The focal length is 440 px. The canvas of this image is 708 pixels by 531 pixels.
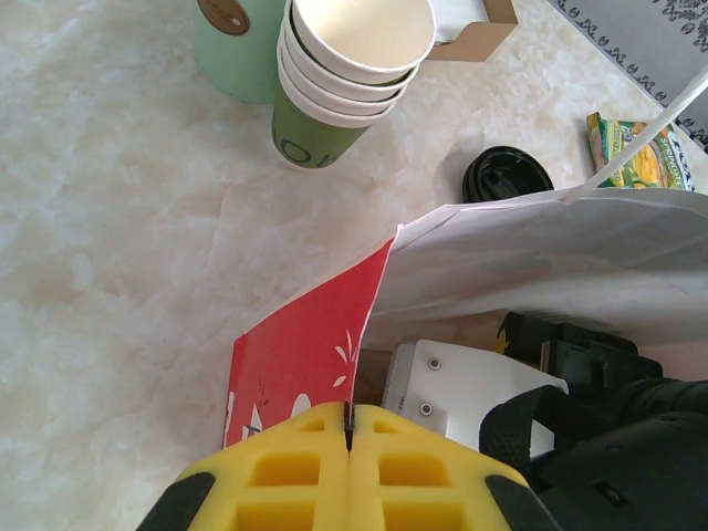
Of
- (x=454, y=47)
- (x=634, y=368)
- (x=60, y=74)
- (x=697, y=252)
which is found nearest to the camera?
(x=697, y=252)

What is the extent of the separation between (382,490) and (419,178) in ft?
1.27

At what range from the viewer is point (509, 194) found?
0.43 meters

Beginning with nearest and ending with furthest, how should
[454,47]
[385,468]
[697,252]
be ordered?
[385,468]
[697,252]
[454,47]

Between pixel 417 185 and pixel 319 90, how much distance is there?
0.18 m

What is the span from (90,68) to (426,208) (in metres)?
0.31

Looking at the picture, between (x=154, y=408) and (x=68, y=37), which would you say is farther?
(x=68, y=37)

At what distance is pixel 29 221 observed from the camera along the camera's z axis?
12.05 inches

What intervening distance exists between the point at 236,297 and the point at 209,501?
29.1cm

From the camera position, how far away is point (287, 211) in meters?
0.37

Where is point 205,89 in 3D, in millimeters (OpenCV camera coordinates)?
(-122, -155, 373)

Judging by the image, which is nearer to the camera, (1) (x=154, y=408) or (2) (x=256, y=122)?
(1) (x=154, y=408)

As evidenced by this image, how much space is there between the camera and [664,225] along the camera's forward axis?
0.15 metres

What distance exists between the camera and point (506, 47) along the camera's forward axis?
19.90 inches

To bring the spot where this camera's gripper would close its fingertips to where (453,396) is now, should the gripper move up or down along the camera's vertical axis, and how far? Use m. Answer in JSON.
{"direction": "down", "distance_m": 0.019}

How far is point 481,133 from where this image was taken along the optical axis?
0.46 m

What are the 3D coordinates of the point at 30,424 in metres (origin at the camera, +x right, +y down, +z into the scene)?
(-0.205, 0.101, 0.279)

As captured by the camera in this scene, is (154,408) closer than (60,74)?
Yes

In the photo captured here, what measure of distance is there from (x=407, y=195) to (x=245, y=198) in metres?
0.15

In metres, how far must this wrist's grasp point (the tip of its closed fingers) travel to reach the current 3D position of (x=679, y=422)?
0.08

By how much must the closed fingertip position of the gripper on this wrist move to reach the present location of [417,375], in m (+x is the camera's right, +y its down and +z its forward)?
(0.030, 0.012, 0.094)

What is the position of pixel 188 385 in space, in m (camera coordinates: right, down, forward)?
(-0.115, 0.084, 0.314)

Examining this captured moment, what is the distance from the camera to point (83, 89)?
340 mm

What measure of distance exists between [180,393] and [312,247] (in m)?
0.15

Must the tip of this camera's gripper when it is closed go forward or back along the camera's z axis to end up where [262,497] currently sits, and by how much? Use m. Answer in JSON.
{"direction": "back", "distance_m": 0.035}

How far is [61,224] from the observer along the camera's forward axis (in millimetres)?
312

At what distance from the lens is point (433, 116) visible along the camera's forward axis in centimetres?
44.6
